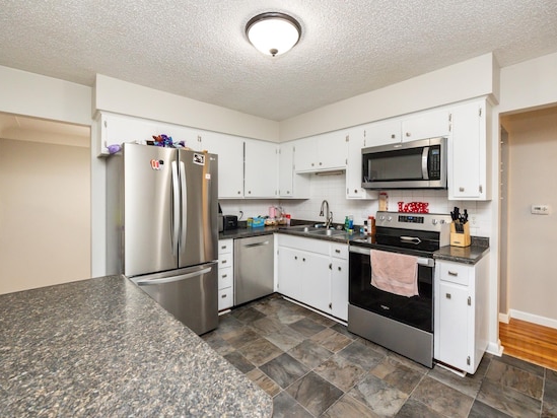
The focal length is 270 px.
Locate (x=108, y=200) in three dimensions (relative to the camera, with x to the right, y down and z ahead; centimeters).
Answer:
(-176, -9, 287)

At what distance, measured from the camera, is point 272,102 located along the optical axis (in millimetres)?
3349

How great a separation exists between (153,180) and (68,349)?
6.03 feet

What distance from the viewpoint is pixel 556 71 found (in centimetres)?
210

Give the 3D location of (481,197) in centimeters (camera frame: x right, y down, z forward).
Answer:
(173, -10, 224)

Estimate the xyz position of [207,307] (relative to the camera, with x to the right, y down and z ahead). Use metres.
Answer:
(-0.72, 1.01, 2.79)

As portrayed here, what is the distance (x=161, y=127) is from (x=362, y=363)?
309 centimetres

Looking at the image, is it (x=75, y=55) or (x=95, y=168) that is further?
(x=95, y=168)

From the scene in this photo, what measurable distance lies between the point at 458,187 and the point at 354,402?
1.94 metres

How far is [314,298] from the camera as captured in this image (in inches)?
126

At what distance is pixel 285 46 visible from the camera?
1.91m

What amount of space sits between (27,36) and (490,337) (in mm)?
4458

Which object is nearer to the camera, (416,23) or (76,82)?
(416,23)

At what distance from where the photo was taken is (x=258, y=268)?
3510 mm

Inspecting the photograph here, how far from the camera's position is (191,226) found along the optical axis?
269 centimetres

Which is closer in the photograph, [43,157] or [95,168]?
[95,168]

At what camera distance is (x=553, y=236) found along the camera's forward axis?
271 cm

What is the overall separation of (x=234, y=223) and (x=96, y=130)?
1884mm

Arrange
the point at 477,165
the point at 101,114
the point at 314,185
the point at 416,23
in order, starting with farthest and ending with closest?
the point at 314,185 → the point at 101,114 → the point at 477,165 → the point at 416,23

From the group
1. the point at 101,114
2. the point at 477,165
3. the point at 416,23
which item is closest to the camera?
the point at 416,23

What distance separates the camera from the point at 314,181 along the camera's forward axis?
13.3ft

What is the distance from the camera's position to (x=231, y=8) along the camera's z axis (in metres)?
1.71

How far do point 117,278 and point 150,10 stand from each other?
5.46ft
